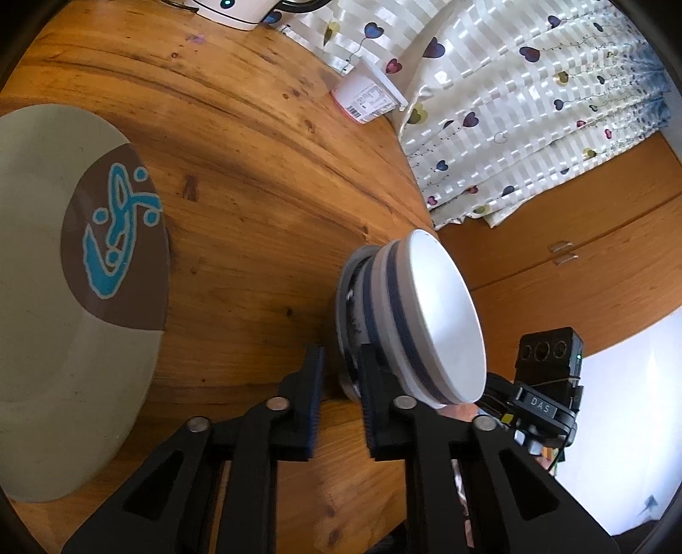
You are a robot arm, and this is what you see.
Which is further into the scene, the round wooden table at column 256, row 171 or the heart-patterned curtain at column 512, row 107?
a. the heart-patterned curtain
b. the round wooden table
Answer:
a
What depth does the camera see the wooden cabinet at column 554, row 256 at?
a. 1.675 metres
b. 2.512 metres
c. 0.745 metres
d. 1.118 metres
Answer:
c
From where this photo was taken, how far away is the grey metal plate at column 344, row 324?
a. 0.076 metres
b. 0.132 metres
c. 0.025 metres
d. 0.044 metres
Answer:
b
Depth reading at the spot at column 148, row 278?
a. 0.051 metres
b. 0.072 metres
c. 0.035 metres
Answer:
b
What distance separates the spot at column 520, row 258 from the camera?
a. 0.464 metres
b. 0.849 metres
Answer:
b
Would you say the spot at column 215, row 319 lies more than 0.2 metres from where the camera is?
a. Yes
b. No
Answer:
b
How far away does the spot at column 280, row 496 sit from the point where this was shot?
a. 0.104 metres
b. 0.206 metres
Answer:
a
